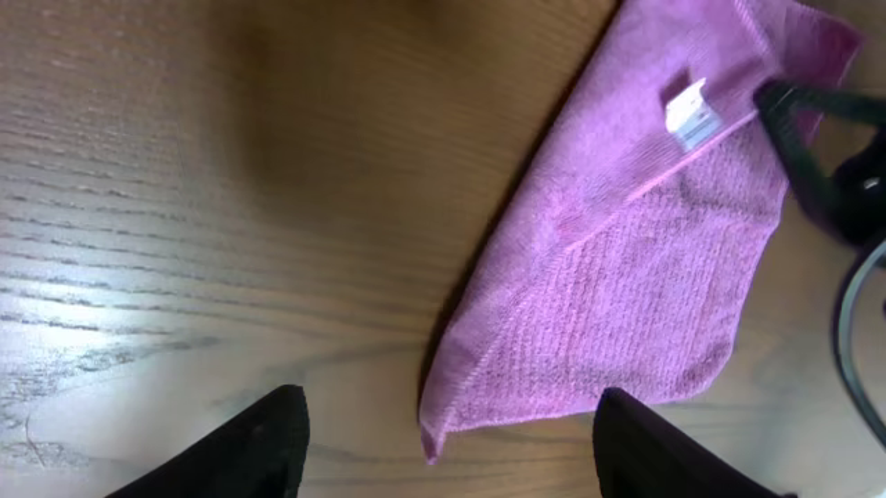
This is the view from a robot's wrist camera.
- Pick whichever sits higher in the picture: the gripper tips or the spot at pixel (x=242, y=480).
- The gripper tips.
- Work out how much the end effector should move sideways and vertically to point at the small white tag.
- Right by 5.7 inches, then up by 0.9 inches.
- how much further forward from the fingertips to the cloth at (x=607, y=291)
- 6.9 inches.
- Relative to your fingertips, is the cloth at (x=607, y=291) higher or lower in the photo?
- Higher.
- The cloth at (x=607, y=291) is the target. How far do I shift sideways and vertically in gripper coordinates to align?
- Right by 4.0 inches, then down by 3.0 inches.
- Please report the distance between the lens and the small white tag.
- 10.2 inches.
